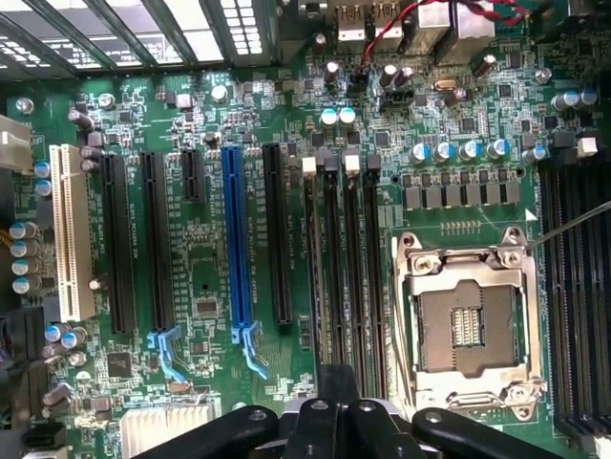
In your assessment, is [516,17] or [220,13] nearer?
[220,13]

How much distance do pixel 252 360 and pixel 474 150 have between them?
0.15 meters

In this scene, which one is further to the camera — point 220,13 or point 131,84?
point 131,84

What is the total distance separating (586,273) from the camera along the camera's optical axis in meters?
0.20

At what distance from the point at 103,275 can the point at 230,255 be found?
6.6cm

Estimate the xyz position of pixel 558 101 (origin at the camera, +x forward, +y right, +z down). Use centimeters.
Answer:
(19.3, 13.2, -6.9)

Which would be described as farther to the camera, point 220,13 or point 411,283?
point 411,283

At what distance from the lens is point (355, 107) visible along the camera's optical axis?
19.5 cm

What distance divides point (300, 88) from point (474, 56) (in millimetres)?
93

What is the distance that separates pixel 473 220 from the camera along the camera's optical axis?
0.20 m

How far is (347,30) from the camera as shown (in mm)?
179

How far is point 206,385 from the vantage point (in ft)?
0.64

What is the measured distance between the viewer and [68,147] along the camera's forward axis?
178 millimetres

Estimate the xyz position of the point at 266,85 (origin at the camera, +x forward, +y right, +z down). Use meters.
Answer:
(0.195, -0.020, -0.077)

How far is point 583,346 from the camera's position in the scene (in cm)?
19.4

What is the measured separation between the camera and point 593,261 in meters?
0.19

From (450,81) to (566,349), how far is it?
152 mm
